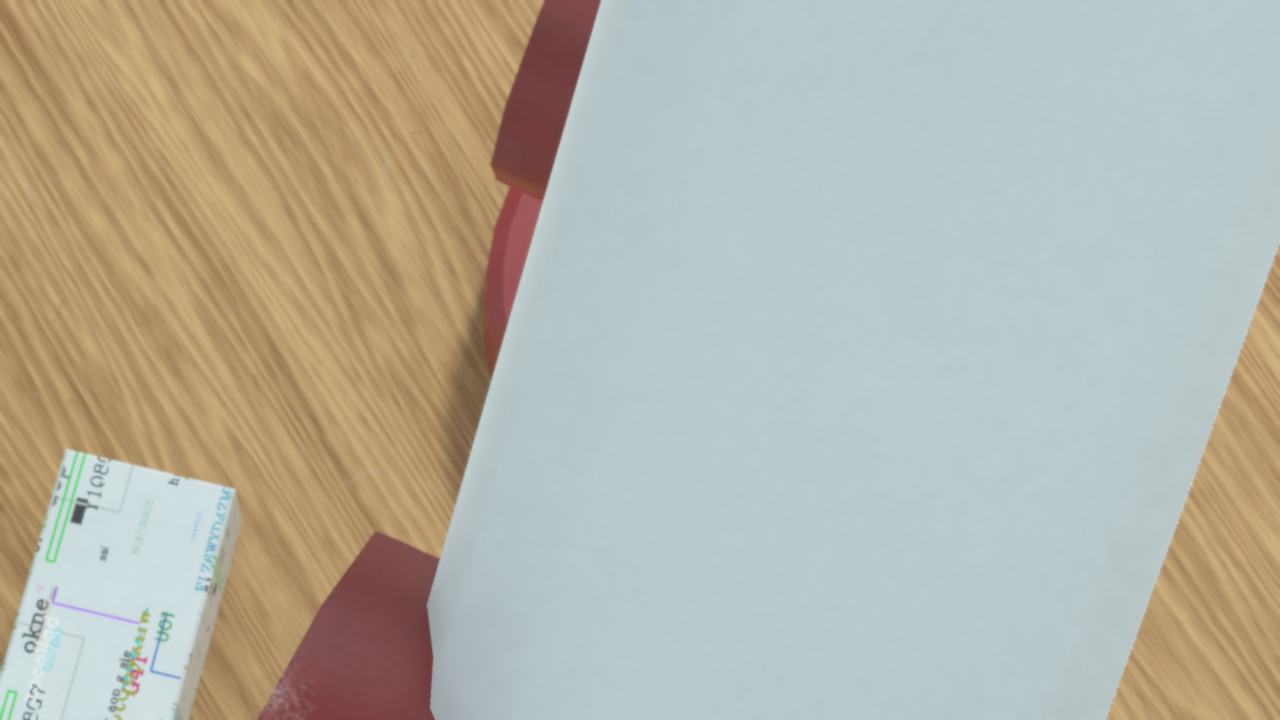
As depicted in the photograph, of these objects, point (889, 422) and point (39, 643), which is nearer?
point (889, 422)

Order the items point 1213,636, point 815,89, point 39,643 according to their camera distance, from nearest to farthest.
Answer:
point 815,89
point 39,643
point 1213,636

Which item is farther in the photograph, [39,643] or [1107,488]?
[39,643]

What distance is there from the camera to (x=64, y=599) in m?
0.730

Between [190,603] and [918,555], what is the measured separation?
0.463 meters

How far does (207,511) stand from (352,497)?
5.3 cm

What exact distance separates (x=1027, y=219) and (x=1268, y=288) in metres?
0.554

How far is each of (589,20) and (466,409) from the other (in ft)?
0.740

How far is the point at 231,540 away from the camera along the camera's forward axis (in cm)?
76.1

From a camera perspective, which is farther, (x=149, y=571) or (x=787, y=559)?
(x=149, y=571)

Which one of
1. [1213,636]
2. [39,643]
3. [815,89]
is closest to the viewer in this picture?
[815,89]

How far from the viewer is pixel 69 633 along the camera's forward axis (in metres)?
0.728

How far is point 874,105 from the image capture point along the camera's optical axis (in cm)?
28.0

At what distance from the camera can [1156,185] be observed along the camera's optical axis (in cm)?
28.4

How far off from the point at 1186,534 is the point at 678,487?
0.523 metres

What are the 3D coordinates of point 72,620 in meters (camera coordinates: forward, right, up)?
(0.729, -0.137, -0.063)

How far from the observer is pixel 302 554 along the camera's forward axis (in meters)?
0.776

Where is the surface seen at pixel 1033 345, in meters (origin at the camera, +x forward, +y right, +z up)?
(0.286, 0.037, 0.001)

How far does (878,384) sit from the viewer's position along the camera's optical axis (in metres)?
0.287

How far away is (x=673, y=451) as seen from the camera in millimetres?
295

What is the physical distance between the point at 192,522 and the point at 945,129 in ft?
1.583

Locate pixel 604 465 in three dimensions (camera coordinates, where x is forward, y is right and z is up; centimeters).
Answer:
(29.9, -0.4, -1.0)

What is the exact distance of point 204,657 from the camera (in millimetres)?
763
